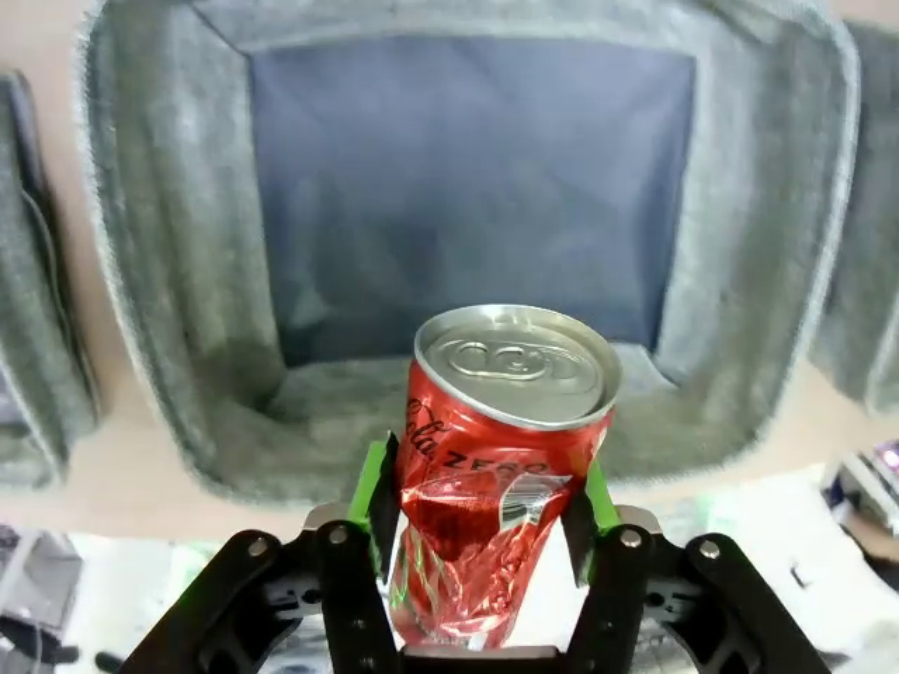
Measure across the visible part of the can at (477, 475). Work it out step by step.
Real size: about 4.6 cm
Opposite edges: (396, 463), (577, 490)
Size in the image = sqrt((577 - 396)^2 + (490 - 463)^2) = 183 px
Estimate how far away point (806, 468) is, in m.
0.373
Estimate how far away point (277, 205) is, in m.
0.217
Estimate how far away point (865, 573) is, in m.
0.393
